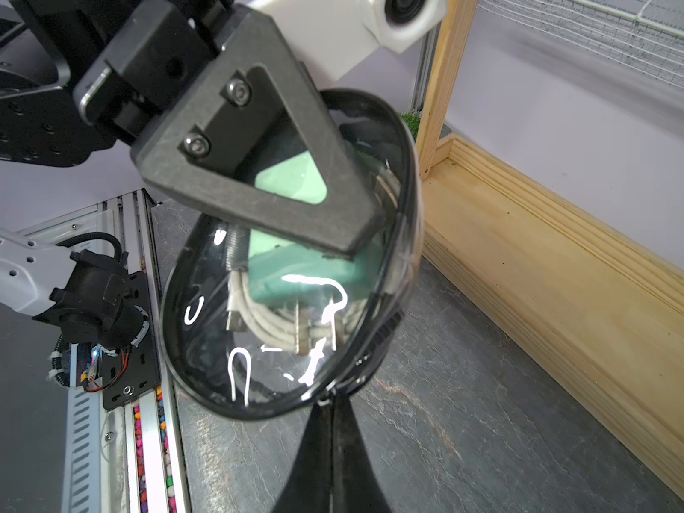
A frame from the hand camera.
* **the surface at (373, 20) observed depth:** 10.1 cm
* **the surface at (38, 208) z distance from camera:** 53.3 cm
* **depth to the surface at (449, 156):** 63.3 cm
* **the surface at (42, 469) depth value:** 34.0 cm
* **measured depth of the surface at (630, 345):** 42.3 cm
